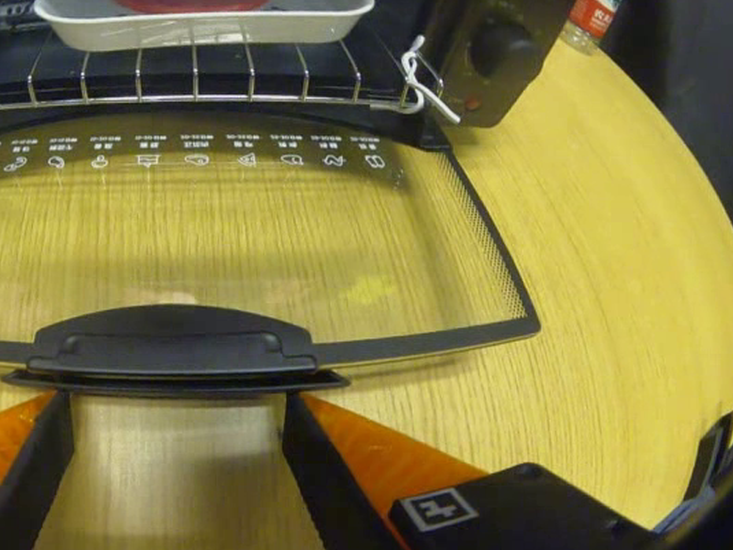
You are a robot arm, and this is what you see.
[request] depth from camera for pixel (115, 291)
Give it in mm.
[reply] 149 mm
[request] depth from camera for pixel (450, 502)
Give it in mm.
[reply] 84 mm
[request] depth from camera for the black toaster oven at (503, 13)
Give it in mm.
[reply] 169 mm
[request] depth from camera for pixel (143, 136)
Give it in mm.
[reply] 178 mm
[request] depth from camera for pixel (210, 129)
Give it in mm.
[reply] 192 mm
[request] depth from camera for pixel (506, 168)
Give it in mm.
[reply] 262 mm
